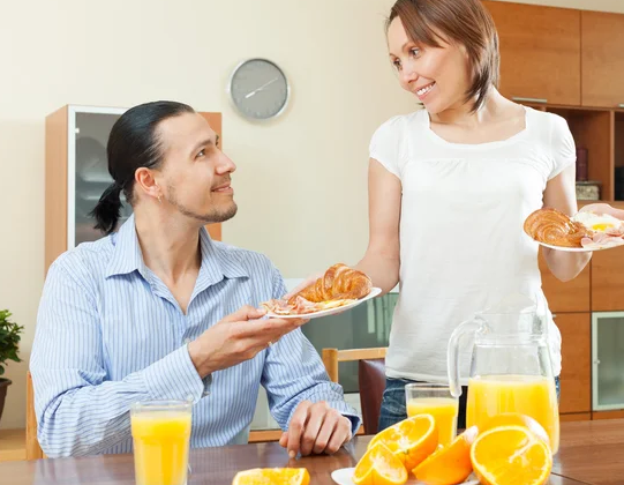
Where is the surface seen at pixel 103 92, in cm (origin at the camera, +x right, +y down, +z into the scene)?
(-88, -63, 401)

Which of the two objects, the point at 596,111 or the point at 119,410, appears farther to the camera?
the point at 596,111

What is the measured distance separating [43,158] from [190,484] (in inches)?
115

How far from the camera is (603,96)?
4.44 metres

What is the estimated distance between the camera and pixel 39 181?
3901mm

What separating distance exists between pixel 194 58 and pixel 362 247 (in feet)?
3.78

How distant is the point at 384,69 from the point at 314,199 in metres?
0.72

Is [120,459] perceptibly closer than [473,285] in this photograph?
Yes

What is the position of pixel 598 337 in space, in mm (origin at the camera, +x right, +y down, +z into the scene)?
(1327, 441, 4406)

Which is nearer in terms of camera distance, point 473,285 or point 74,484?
point 74,484

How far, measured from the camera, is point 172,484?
1167mm

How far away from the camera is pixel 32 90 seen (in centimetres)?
390

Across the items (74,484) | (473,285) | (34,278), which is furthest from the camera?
(34,278)

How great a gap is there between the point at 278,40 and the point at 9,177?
1.33m

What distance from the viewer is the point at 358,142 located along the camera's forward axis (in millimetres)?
4447

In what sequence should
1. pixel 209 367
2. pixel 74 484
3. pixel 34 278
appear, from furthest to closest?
1. pixel 34 278
2. pixel 209 367
3. pixel 74 484

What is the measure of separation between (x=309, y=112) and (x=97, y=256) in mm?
2637

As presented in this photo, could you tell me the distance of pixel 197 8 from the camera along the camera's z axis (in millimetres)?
4169

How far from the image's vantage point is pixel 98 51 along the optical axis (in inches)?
157

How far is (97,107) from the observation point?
357cm

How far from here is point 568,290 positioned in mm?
4306

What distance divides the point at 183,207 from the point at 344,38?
269 centimetres

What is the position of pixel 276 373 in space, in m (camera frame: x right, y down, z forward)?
(-0.07, 0.25, 1.85)
